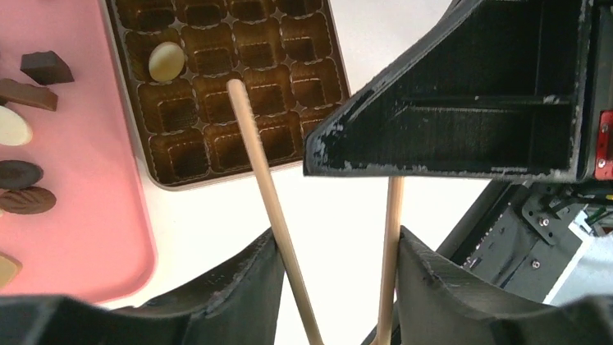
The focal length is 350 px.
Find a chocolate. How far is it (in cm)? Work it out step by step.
Position in the image: (43, 66)
Opposite edges: (44, 52), (48, 84)
Span in the image = √((48 - 44)² + (84 - 52)²) = 32 px
Physical span ≈ 2.8 cm
Depth = focal length × physical span / span in the image = 350 × 2.8 / 32 = 30.6 cm
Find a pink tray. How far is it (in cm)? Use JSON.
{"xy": [82, 246], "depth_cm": 31.6}
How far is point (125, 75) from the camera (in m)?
0.277
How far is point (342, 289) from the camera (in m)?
0.379
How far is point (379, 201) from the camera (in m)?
0.390
